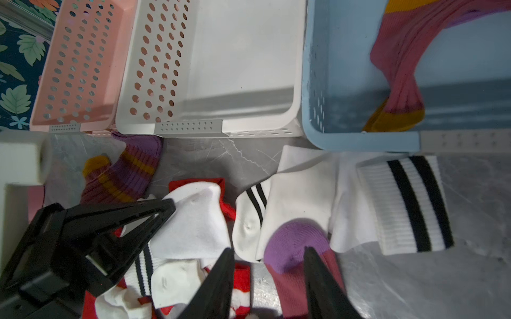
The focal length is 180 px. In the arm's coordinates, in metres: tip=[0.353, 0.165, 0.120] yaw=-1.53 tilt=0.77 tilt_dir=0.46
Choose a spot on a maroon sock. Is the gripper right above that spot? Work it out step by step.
Maroon sock: pixel (293, 239)
Going straight down, the gripper lands at: (297, 231)
Error right in the image ≈ -0.004 m
Error up in the image ≈ -0.008 m
Image right, in the arm's axes = (cos(yaw), sin(yaw)) = (cos(-1.53), sin(-1.53)) = (0.041, -0.999)
Image up, in the arm's axes = (-sin(yaw), cos(yaw)) = (0.999, 0.041)
Move = error right × image right + error up × image up = -0.004 × (0.041, -0.999) + (-0.008) × (0.999, 0.041) = (-0.008, 0.004) m
Goal = tip + move = (0.353, 0.165) + (-0.008, 0.004) = (0.345, 0.169) m
Distance to move = √((-0.008)² + 0.004²) = 0.009 m
Lined up (within 0.02 m)? 0.009 < 0.02, so yes
